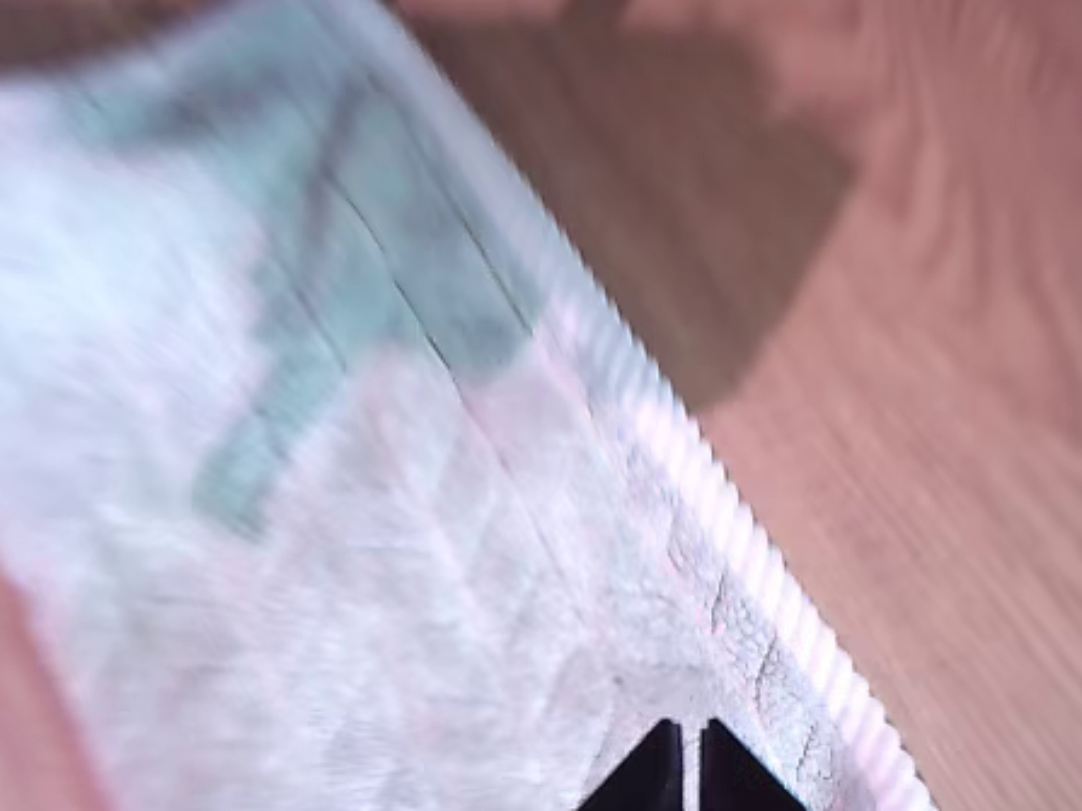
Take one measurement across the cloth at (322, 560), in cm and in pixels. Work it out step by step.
True span ≈ 14.8 cm
Edge pixels: (64, 689), (667, 389)
Apparent span = √((667 − 64)² + (689 − 389)²) = 674 px
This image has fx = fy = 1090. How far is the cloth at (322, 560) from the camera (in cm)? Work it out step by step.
Distance = focal length × true span / apparent span = 1090 × 14.8 / 674 = 23.9 cm
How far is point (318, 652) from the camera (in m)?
0.236
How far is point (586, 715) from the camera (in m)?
0.233
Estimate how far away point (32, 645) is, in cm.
24.1
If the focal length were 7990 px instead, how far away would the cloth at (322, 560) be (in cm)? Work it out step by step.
Distance = focal length × true span / apparent span = 7990 × 14.8 / 674 = 175.4 cm
